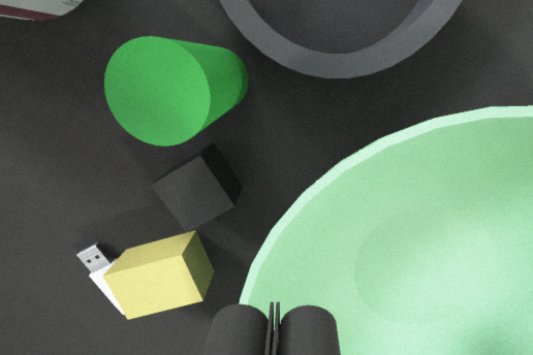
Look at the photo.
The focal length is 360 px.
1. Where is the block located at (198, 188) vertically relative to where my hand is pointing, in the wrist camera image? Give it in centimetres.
up: 1.2
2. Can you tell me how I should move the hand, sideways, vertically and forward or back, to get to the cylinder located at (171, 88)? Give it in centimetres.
left: 2.4, up: 5.6 and forward: 2.1
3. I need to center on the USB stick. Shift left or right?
left
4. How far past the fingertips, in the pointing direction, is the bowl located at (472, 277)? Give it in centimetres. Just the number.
8.6
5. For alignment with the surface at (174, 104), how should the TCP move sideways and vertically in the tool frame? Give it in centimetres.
left: 2.4 and up: 5.3
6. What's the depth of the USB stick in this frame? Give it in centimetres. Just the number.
18.3
